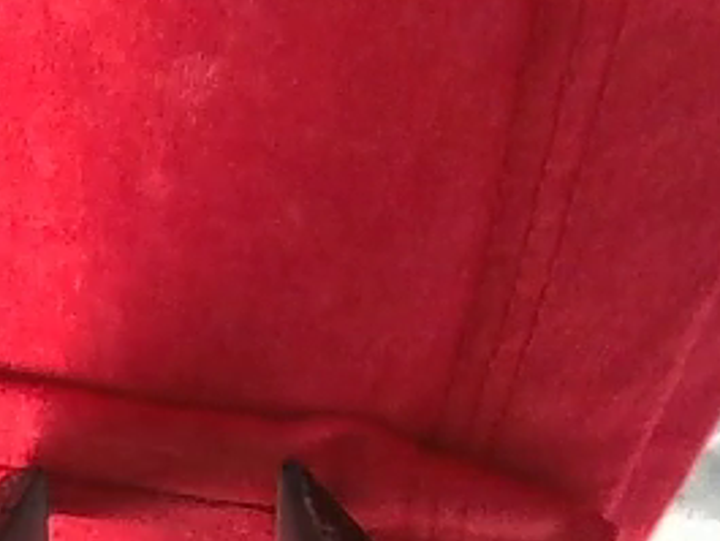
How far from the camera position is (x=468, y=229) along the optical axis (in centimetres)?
11.7

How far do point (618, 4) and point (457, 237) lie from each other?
28 mm

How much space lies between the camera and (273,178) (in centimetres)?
11.4

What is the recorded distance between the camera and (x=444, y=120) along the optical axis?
0.11 meters

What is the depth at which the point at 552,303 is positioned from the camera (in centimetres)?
12.1

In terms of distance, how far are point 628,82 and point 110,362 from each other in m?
0.07

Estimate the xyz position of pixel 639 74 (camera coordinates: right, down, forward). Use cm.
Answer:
(2.5, -1.8, 10.5)

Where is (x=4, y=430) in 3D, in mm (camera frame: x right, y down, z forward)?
(-48, 22, 138)

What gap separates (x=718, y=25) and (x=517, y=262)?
0.03 metres

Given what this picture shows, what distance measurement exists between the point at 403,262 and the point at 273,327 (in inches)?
0.71

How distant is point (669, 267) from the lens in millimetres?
118

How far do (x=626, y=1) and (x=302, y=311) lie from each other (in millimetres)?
48

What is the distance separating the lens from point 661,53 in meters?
0.10

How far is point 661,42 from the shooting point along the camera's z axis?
103mm

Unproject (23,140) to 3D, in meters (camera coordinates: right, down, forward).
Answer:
(-0.036, -0.014, 0.113)

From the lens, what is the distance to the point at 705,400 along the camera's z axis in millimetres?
131

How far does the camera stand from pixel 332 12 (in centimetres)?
10.3
